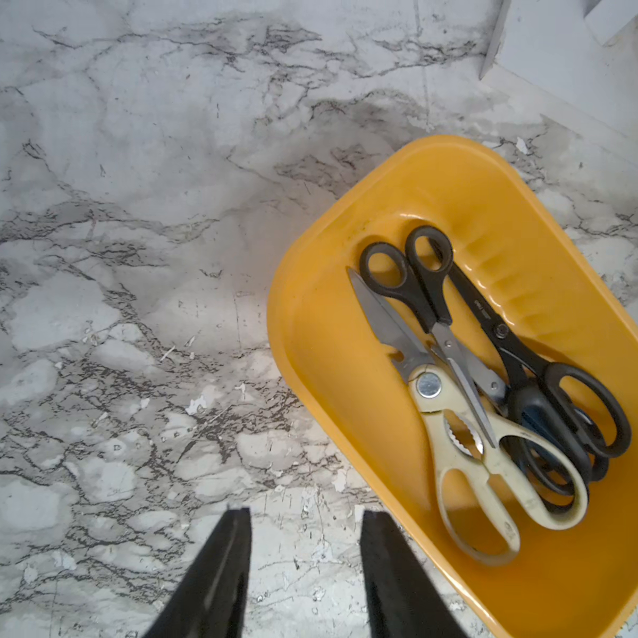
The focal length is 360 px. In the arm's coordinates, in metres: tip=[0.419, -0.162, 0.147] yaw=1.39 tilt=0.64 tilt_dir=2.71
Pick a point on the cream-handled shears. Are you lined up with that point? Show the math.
Cream-handled shears: at (490, 458)
Spot straight below the gripper: (267, 445)
Offset right in the picture ≈ 0.130 m
Offset up in the picture ≈ -0.007 m
Picture right, in the arm's axes = (cos(yaw), sin(yaw)) = (cos(1.39), sin(1.39)) = (0.180, 0.984)
Picture up, in the arm's axes = (-sin(yaw), cos(yaw)) = (-0.984, 0.180)
Move = offset right * picture right + offset up * picture up = 0.130 * (0.180, 0.984) + (-0.007) * (-0.984, 0.180) = (0.030, 0.127) m
New position = tip + move = (0.419, -0.162) + (0.030, 0.127) = (0.449, -0.035) m
Distance to move = sqrt(0.030^2 + 0.127^2) = 0.130 m
Lined up (within 0.02 m)? 0.130 >= 0.02, so no
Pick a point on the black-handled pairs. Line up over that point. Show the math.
Black-handled pairs: at (563, 409)
Spot straight below the gripper: (267, 445)
Offset right in the picture ≈ 0.173 m
Offset up in the picture ≈ 0.020 m
Picture right, in the arm's axes = (cos(yaw), sin(yaw)) = (cos(1.39), sin(1.39)) = (0.180, 0.984)
Picture up, in the arm's axes = (-sin(yaw), cos(yaw)) = (-0.984, 0.180)
Move = offset right * picture right + offset up * picture up = 0.173 * (0.180, 0.984) + 0.020 * (-0.984, 0.180) = (0.011, 0.174) m
New position = tip + move = (0.419, -0.162) + (0.011, 0.174) = (0.430, 0.012) m
Distance to move = sqrt(0.011^2 + 0.174^2) = 0.174 m
Lined up to begin with (within 0.02 m)? 0.174 >= 0.02, so no
